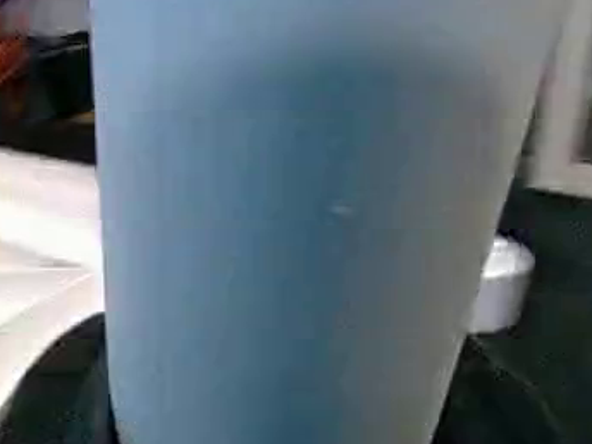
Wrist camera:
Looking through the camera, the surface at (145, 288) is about 6.6 cm away.
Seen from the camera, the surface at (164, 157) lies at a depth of 5.9 cm.
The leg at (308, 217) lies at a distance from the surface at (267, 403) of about 2.0 cm.
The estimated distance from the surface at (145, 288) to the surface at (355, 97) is 2.8 cm.
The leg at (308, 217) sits 5.8 cm from the camera.
